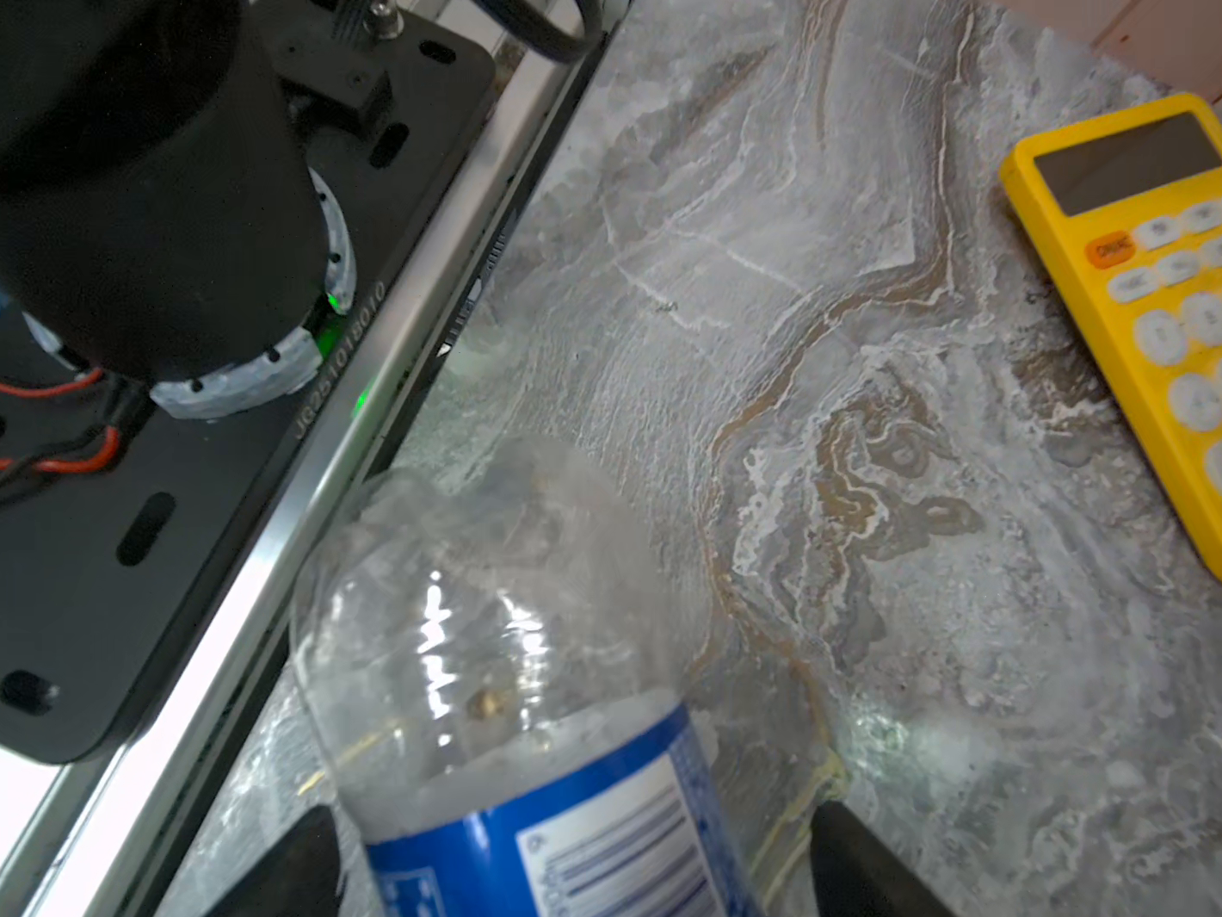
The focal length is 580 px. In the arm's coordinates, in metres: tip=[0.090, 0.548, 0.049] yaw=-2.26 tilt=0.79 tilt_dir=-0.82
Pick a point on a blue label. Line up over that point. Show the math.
Blue label: pixel (477, 895)
Spot straight below the gripper: (565, 836)
Error right in the picture ≈ -0.014 m
Error up in the picture ≈ -0.002 m
Picture right, in the arm's axes = (cos(yaw), sin(yaw)) = (cos(-2.26), sin(-2.26)) = (-0.636, -0.772)
Picture up, in the arm's axes = (-sin(yaw), cos(yaw)) = (0.772, -0.636)
Move = error right × picture right + error up × picture up = -0.014 × (-0.636, -0.772) + (-0.002) × (0.772, -0.636) = (0.007, 0.012) m
Target = tip + move = (0.090, 0.548) + (0.007, 0.012) = (0.097, 0.560) m
Length of the move = √(0.007² + 0.012²) = 0.014 m
Already lined up (within 0.02 m)? 0.014 < 0.02, so yes
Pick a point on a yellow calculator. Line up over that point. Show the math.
Yellow calculator: pixel (1217, 351)
Spot straight below the gripper: (565, 836)
Error right in the picture ≈ 0.195 m
Error up in the picture ≈ 0.110 m
Picture right, in the arm's axes = (cos(yaw), sin(yaw)) = (cos(-2.26), sin(-2.26)) = (-0.636, -0.772)
Picture up, in the arm's axes = (-sin(yaw), cos(yaw)) = (0.772, -0.636)
Move = error right × picture right + error up × picture up = 0.195 × (-0.636, -0.772) + 0.110 × (0.772, -0.636) = (-0.039, -0.221) m
Target = tip + move = (0.090, 0.548) + (-0.039, -0.221) = (0.051, 0.327) m
Length of the move = √((-0.039)² + (-0.221)²) = 0.224 m
Already lined up (within 0.02 m)? 0.224 ≥ 0.02, so no
